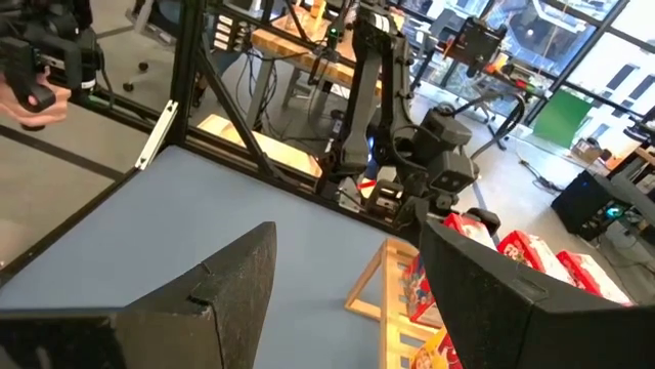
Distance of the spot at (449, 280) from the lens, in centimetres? ~9 centimeters
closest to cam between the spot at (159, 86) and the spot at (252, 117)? the spot at (252, 117)
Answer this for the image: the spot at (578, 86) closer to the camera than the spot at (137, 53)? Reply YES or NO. NO
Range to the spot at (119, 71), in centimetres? ~247 centimeters
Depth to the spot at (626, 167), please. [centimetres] ~344 centimeters
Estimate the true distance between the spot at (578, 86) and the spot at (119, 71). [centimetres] ~503 centimeters
